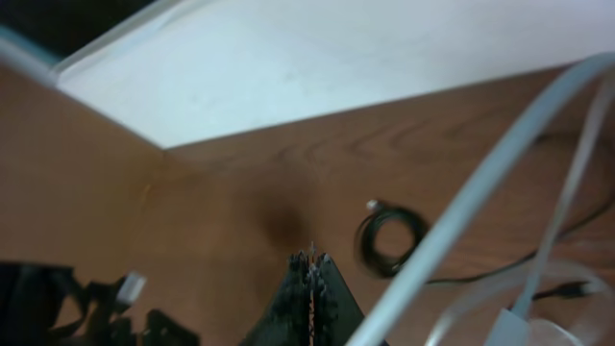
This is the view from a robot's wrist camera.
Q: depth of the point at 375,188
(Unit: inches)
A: ~23.9 inches.
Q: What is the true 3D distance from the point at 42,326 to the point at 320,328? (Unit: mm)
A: ~363 millimeters.
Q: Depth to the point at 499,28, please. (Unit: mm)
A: ~470 millimeters.
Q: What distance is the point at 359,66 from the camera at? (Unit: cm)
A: ~59.1 centimeters.
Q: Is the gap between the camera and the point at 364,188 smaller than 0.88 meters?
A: Yes.
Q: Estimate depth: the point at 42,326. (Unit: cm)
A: ~29.4 centimeters.
